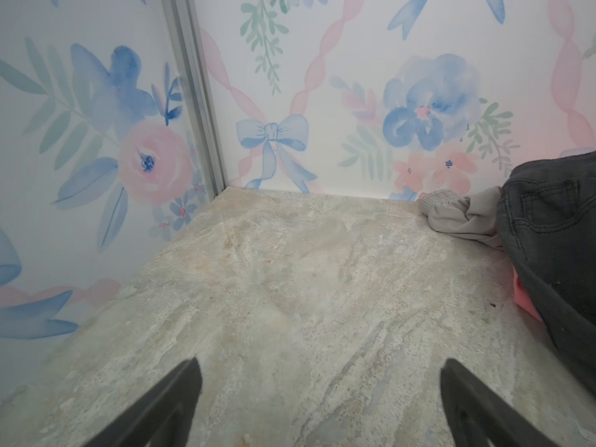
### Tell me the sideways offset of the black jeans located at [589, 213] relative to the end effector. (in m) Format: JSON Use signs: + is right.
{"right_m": 0.253}

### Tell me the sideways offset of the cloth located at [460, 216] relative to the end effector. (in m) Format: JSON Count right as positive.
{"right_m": 0.211}

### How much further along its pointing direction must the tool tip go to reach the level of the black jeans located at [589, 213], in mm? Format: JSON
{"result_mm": 148}

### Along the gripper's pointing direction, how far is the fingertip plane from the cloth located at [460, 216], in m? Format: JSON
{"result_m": 0.272}

